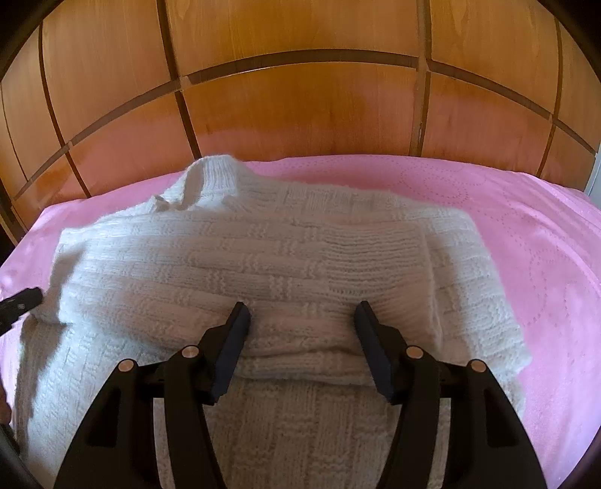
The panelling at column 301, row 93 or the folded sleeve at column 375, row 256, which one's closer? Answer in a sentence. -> From the camera's viewpoint, the closer of the folded sleeve at column 375, row 256 and the panelling at column 301, row 93 is the folded sleeve.
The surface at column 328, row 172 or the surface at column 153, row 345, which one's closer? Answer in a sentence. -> From the camera's viewpoint, the closer of the surface at column 153, row 345 and the surface at column 328, row 172 is the surface at column 153, row 345.
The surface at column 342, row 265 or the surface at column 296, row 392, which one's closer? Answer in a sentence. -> From the camera's viewpoint, the closer of the surface at column 296, row 392 and the surface at column 342, row 265 is the surface at column 296, row 392.
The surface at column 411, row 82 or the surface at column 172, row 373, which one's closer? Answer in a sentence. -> From the camera's viewpoint, the closer of the surface at column 172, row 373 and the surface at column 411, row 82 is the surface at column 172, row 373.
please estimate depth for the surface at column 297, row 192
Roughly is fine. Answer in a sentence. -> Relative to the camera, the surface at column 297, row 192 sits at a depth of 194 millimeters.
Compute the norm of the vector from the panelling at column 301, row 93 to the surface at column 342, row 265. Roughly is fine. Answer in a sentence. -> The vector from the panelling at column 301, row 93 to the surface at column 342, row 265 has a length of 265 millimeters.
